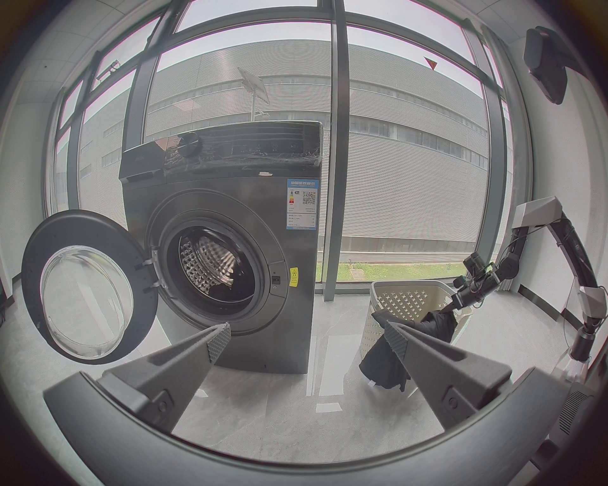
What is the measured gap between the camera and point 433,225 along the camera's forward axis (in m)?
1.01

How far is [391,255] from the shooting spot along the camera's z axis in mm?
1088

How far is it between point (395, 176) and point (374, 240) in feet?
1.43

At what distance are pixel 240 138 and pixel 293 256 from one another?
0.28 meters

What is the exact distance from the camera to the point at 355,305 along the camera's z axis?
3.262ft

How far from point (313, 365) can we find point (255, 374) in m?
0.25

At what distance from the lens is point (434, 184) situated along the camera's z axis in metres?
0.91

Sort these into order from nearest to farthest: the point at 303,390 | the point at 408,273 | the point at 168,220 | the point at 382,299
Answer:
1. the point at 168,220
2. the point at 303,390
3. the point at 382,299
4. the point at 408,273

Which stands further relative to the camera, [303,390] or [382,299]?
[382,299]

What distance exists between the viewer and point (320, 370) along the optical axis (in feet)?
1.88

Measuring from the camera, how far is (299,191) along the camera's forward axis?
0.33 m

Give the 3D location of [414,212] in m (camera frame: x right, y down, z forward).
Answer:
(0.748, -0.198, 0.974)

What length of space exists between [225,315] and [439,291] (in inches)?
33.43

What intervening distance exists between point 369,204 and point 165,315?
114.0cm

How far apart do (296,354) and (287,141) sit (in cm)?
62.4

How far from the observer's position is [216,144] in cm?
29.5

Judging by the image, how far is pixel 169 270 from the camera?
40.6 centimetres

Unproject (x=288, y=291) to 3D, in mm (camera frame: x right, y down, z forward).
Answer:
(-39, 128, 412)

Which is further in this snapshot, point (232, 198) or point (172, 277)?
point (172, 277)

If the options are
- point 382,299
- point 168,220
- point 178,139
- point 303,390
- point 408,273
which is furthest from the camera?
point 408,273

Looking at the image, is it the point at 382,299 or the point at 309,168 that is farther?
the point at 382,299

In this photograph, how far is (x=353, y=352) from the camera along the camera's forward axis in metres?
0.66

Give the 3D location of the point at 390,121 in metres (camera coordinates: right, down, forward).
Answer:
(0.530, -0.730, 0.783)
